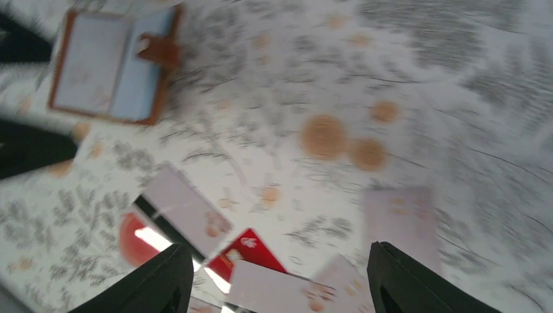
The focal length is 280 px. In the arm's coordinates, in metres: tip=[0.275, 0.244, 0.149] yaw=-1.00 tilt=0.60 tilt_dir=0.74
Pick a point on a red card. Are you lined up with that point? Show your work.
Red card: pixel (248, 249)
Spot straight below the gripper: (305, 223)
Offset right in the image ≈ -0.049 m
Offset up in the image ≈ -0.022 m
Image right, in the arm's axes = (cos(yaw), sin(yaw)) = (cos(-1.00), sin(-1.00)) = (0.540, -0.841)
Image up, in the arm's axes = (-sin(yaw), cos(yaw)) = (0.841, 0.540)
Move = offset right × image right + offset up × image up = -0.049 × (0.540, -0.841) + (-0.022) × (0.841, 0.540) = (-0.045, 0.029) m
Target = tip + move = (0.275, 0.244) + (-0.045, 0.029) = (0.230, 0.273) m
Distance to move = √((-0.045)² + 0.029²) = 0.054 m
Lined up (within 0.02 m)? 0.054 ≥ 0.02, so no
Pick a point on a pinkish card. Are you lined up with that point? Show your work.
Pinkish card: pixel (400, 208)
Spot straight below the gripper: (305, 223)
Offset right in the image ≈ 0.076 m
Offset up in the image ≈ 0.012 m
Image right, in the arm's axes = (cos(yaw), sin(yaw)) = (cos(-1.00), sin(-1.00)) = (0.540, -0.841)
Image up, in the arm's axes = (-sin(yaw), cos(yaw)) = (0.841, 0.540)
Move = offset right × image right + offset up × image up = 0.076 × (0.540, -0.841) + 0.012 × (0.841, 0.540) = (0.051, -0.057) m
Target = tip + move = (0.275, 0.244) + (0.051, -0.057) = (0.326, 0.187) m
Distance to move = √(0.051² + (-0.057)²) = 0.076 m
Lined up (within 0.02 m)? 0.076 ≥ 0.02, so no
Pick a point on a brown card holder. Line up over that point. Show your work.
Brown card holder: pixel (160, 51)
Spot straight below the gripper: (305, 223)
Offset right in the image ≈ -0.103 m
Offset up in the image ≈ 0.130 m
Image right, in the arm's axes = (cos(yaw), sin(yaw)) = (cos(-1.00), sin(-1.00)) = (0.540, -0.841)
Image up, in the arm's axes = (-sin(yaw), cos(yaw)) = (0.841, 0.540)
Move = offset right × image right + offset up × image up = -0.103 × (0.540, -0.841) + 0.130 × (0.841, 0.540) = (0.054, 0.157) m
Target = tip + move = (0.275, 0.244) + (0.054, 0.157) = (0.329, 0.401) m
Distance to move = √(0.054² + 0.157²) = 0.166 m
Lined up before moving (within 0.02 m)? 0.166 ≥ 0.02, so no
